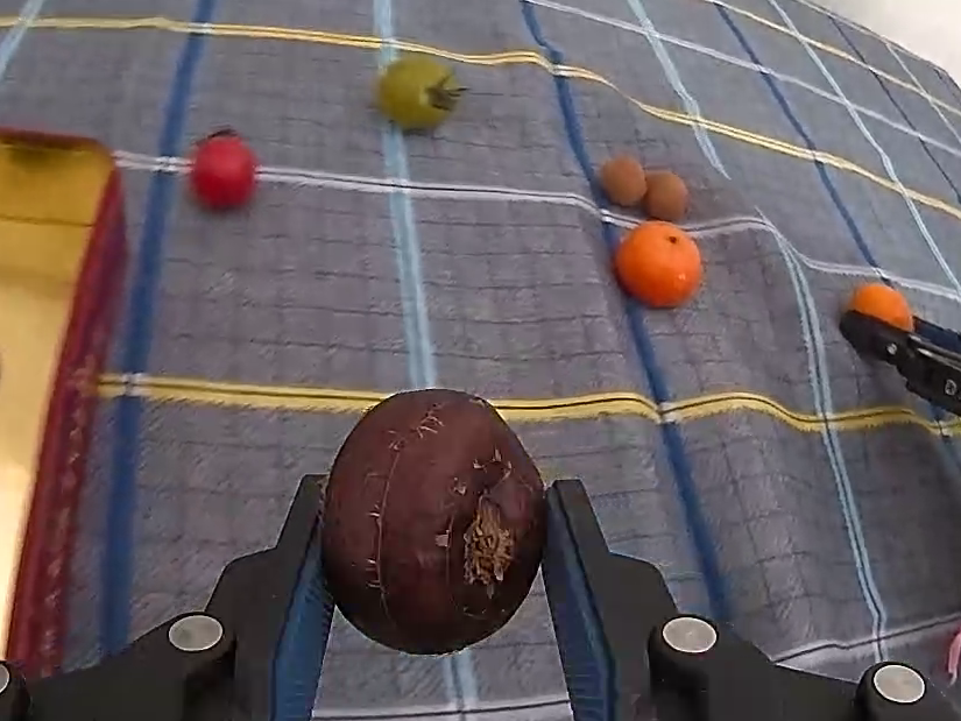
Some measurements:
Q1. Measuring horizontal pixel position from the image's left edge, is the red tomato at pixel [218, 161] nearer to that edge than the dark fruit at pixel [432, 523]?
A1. yes

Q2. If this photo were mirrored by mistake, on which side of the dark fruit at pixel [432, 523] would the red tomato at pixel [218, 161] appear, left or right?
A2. right

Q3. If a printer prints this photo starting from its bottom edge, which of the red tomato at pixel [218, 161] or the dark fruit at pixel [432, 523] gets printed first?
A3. the dark fruit

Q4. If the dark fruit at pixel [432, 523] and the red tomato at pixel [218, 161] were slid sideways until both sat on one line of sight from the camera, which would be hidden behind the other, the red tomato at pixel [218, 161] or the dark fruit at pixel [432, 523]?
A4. the red tomato

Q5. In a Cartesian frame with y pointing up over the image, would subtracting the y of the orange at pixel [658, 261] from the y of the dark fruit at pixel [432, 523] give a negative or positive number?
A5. negative

